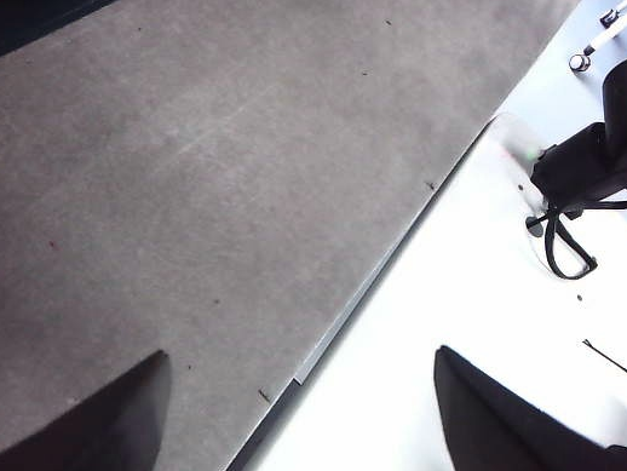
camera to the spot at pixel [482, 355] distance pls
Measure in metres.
0.393 m
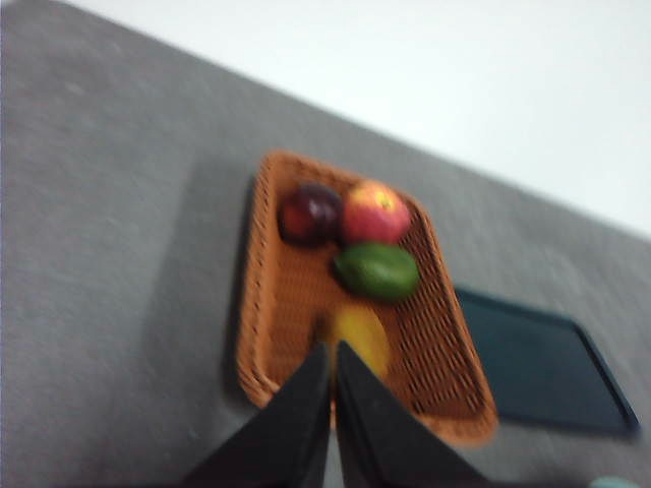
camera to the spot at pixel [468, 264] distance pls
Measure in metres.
0.598 m
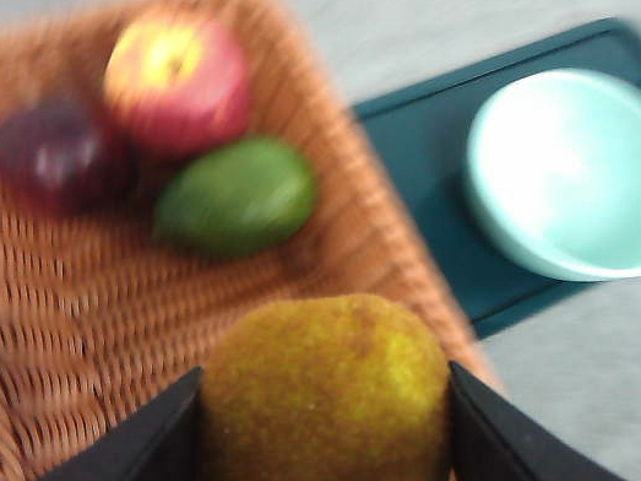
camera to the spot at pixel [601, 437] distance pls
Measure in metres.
0.298 m
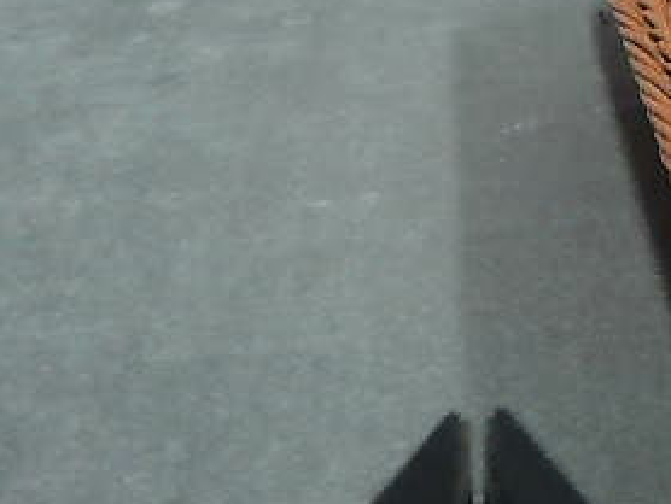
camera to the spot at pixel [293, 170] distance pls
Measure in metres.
0.402 m
